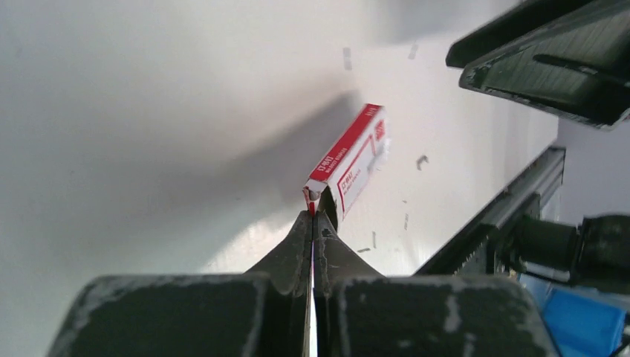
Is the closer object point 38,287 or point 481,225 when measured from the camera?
point 38,287

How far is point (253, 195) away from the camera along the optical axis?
152 millimetres

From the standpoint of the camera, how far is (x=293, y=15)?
155 millimetres

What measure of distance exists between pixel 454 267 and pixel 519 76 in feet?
0.723

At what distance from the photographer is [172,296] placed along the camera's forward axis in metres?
0.032

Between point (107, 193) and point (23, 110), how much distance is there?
0.033 m

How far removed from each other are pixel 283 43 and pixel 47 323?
0.465ft

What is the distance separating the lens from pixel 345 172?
5.95 inches

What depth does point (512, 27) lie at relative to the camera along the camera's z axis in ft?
0.589

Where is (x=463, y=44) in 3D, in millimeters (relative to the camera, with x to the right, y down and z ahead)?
(87, -82, 190)

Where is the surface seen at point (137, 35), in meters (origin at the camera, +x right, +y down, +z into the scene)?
(-0.063, -0.051, 0.111)

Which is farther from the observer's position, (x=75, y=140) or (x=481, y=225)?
(x=481, y=225)

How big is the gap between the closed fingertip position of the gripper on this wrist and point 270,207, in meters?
0.024

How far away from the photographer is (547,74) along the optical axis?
16.6 cm

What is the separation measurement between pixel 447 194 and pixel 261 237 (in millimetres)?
204

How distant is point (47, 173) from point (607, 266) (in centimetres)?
48.6

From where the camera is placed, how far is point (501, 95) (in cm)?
17.7

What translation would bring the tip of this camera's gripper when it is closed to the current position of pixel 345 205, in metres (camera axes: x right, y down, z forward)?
(0.015, -0.006, 0.004)

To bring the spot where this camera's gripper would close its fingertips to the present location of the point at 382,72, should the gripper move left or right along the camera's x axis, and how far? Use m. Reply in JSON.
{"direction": "right", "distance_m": 0.045}

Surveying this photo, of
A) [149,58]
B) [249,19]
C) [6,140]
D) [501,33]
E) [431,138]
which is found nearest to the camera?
[6,140]

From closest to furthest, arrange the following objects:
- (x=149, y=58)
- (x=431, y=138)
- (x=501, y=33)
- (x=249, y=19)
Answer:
(x=149, y=58) < (x=249, y=19) < (x=501, y=33) < (x=431, y=138)

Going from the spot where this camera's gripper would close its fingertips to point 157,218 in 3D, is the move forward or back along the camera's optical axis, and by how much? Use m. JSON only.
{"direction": "back", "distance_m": 0.026}

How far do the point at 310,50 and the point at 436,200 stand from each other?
0.181m

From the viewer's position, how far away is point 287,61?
0.156m

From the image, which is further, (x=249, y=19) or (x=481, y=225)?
(x=481, y=225)

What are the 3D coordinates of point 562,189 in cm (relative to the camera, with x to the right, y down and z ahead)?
(51.0, 1.6, 66.0)

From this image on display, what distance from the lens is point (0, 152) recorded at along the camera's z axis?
0.091 meters
